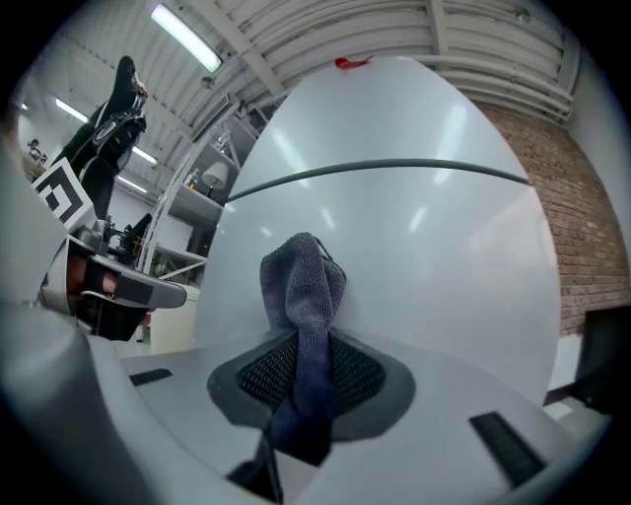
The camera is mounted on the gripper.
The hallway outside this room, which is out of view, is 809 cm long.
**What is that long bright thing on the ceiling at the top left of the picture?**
A strip light

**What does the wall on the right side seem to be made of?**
Brick

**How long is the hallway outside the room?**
809 cm

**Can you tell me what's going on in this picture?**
A gripper holds a bluish-grey cloth by a glossy white surface with a dark seam across it, in a room with a white beamed ceiling and strip lights.

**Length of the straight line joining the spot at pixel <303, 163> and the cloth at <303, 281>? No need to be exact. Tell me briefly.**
distance from the spot at pixel <303, 163> to the cloth at <303, 281> is roughly 19cm

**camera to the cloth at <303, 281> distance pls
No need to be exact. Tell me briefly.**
The distance between the lens and the cloth at <303, 281> is 10cm.

